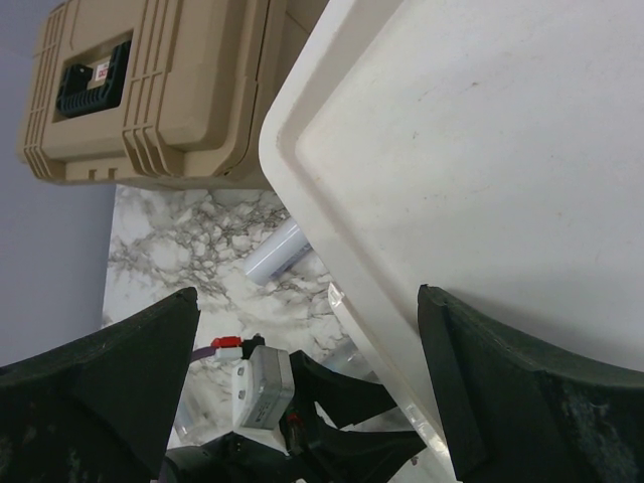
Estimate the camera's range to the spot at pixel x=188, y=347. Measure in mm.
138 millimeters, roughly.
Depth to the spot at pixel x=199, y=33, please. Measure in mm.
The camera is 312 millimeters from the spot at pixel x=199, y=33.
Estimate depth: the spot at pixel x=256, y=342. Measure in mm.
About 282 millimeters.
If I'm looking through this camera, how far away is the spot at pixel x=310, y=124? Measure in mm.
Somewhere near 199 millimeters.
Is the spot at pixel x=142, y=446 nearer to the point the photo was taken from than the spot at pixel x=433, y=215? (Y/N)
Y
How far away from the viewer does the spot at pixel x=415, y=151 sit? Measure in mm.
Estimated at 164 millimeters.
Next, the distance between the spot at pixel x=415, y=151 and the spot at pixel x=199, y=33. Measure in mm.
The distance is about 240 millimeters.
